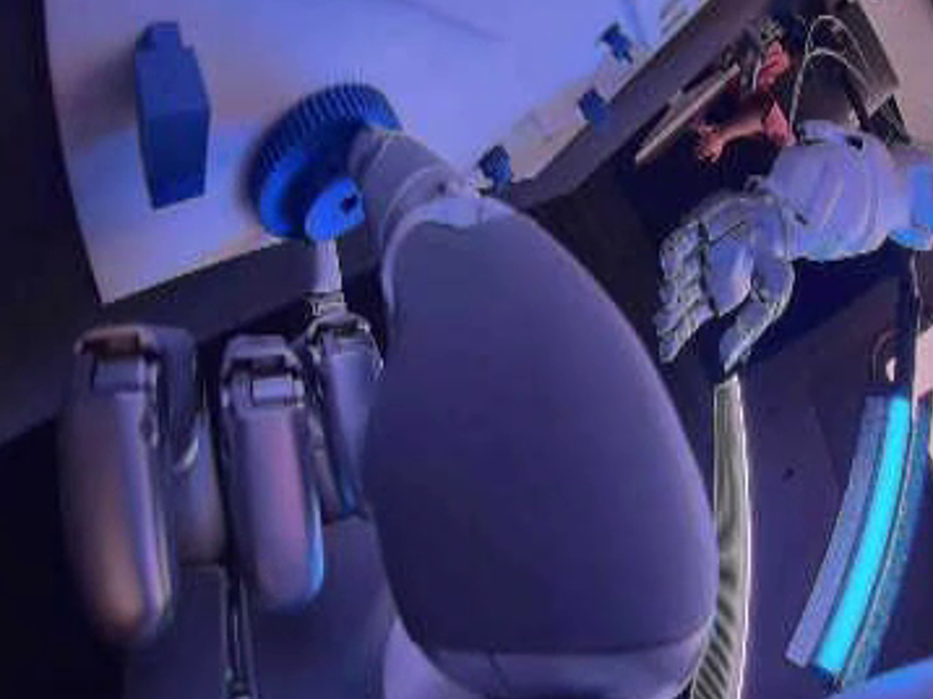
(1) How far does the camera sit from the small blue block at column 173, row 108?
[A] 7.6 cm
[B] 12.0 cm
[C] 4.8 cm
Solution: C
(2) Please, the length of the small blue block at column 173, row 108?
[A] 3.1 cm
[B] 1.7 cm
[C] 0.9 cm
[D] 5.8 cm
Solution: A
